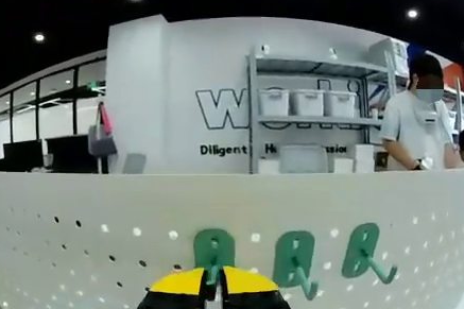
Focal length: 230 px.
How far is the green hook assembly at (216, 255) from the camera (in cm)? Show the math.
Physical size ≈ 2.6 cm
Edges: (194, 255), (235, 255)
Apparent size = 235 − 194 = 41 px
Distance from the camera = focal length × physical size ÷ apparent size = 230 × 2.6 ÷ 41 = 14.6 cm
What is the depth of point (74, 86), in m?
3.119
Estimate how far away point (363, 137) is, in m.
2.329
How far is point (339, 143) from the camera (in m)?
2.378
